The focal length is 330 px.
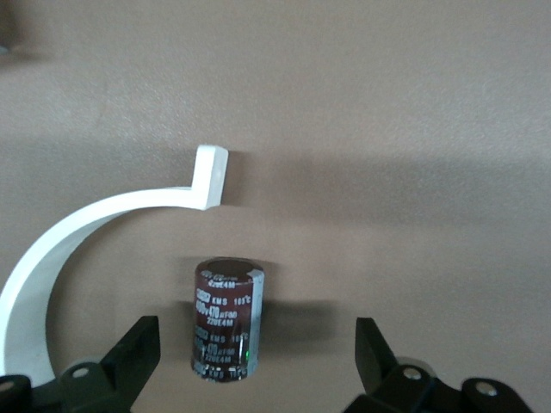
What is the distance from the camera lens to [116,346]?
0.402ft

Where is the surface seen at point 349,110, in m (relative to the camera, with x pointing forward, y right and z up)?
(0.148, 0.032, 0.044)

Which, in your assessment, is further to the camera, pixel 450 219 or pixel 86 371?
pixel 450 219

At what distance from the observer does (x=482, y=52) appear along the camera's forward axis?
14.3 centimetres

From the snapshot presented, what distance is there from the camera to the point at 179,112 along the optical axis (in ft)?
0.49

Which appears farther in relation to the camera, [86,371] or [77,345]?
[77,345]

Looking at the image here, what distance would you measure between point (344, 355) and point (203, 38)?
0.537ft

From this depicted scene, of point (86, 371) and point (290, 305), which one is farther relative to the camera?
point (290, 305)

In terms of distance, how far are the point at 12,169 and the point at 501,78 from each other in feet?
0.74

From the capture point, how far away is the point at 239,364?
140mm

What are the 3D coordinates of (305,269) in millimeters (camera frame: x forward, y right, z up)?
(160, 13, -29)

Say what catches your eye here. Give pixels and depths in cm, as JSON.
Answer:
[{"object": "dark-maroon electrolytic capacitor", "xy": [226, 319], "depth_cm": 13.5}]

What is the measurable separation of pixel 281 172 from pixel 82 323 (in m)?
0.12

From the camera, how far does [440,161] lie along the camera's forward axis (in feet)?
0.49

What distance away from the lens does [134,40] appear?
0.472ft

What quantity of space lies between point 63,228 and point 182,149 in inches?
2.30

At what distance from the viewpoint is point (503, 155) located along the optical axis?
15.0cm

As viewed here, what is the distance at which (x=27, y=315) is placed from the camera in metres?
0.15
